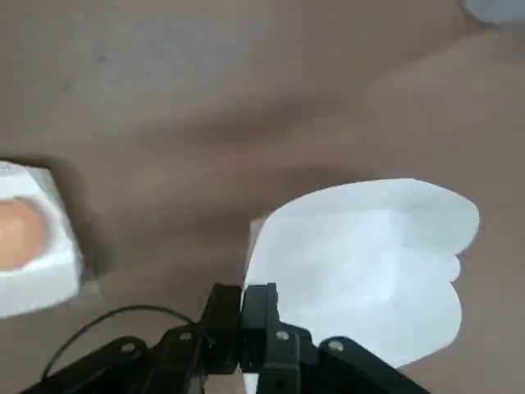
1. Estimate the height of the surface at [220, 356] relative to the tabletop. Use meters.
Approx. 0.187 metres.
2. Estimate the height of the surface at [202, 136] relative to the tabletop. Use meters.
Approx. 0.000 metres.
